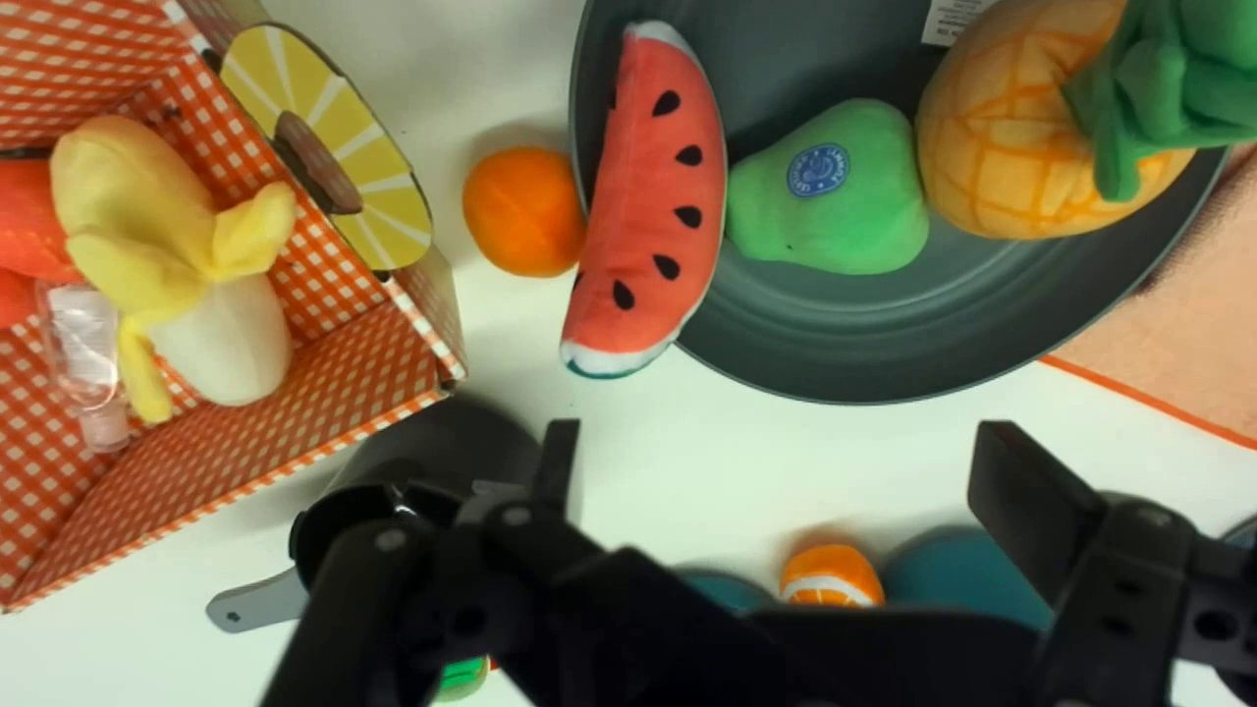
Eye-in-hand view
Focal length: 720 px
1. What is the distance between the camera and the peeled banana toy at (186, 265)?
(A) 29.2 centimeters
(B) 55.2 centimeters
(A) 29.2 centimeters
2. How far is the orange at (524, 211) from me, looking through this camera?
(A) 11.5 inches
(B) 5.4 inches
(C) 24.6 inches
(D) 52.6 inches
(A) 11.5 inches
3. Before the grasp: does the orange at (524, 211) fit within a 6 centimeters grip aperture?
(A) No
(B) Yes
(B) Yes
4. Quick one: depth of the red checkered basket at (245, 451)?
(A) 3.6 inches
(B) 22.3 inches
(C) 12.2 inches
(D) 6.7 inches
(C) 12.2 inches
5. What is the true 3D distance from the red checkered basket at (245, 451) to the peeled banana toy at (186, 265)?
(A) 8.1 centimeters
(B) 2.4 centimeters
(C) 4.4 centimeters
(A) 8.1 centimeters
